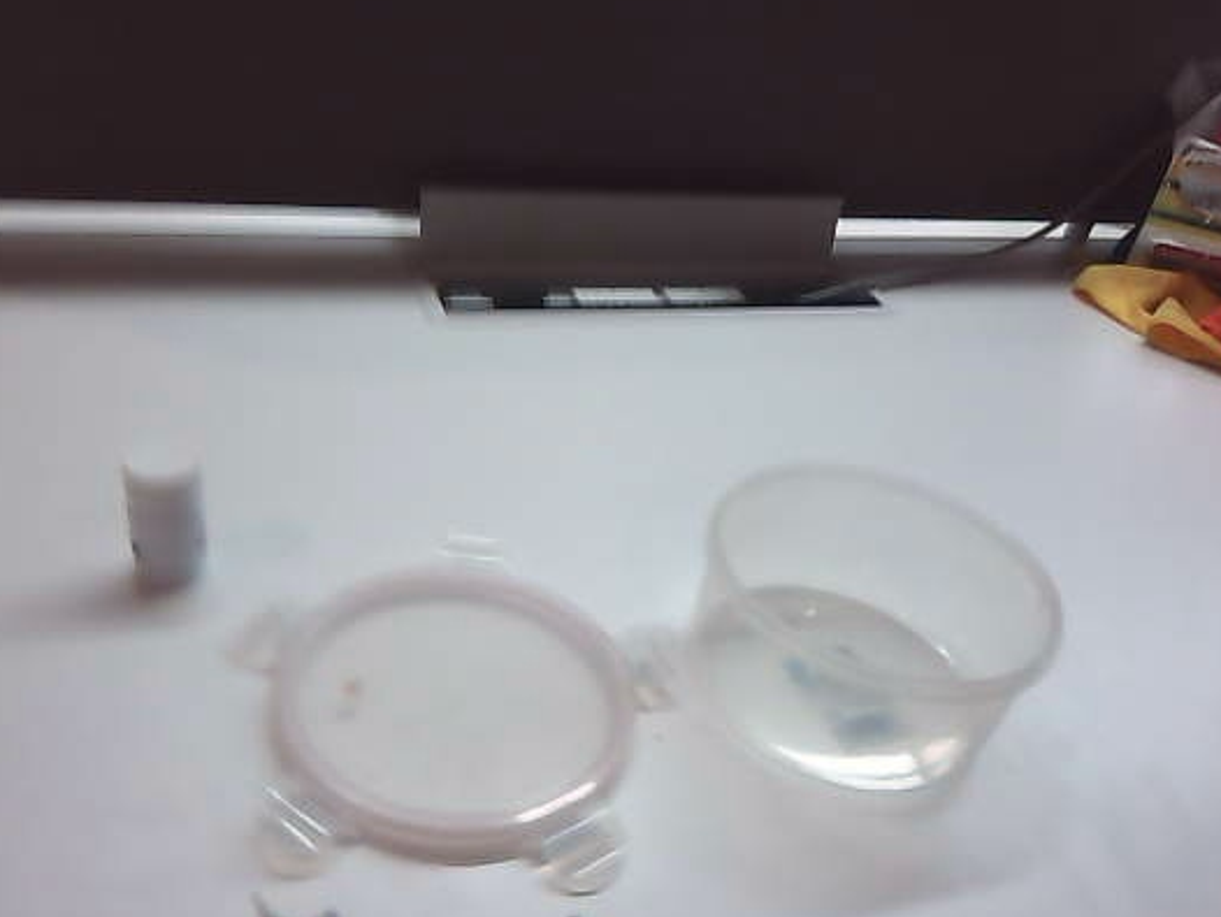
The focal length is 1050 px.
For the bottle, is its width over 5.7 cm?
no
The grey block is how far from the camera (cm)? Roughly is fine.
about 86 cm
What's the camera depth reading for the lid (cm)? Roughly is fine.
about 46 cm
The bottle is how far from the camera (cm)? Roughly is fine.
about 48 cm
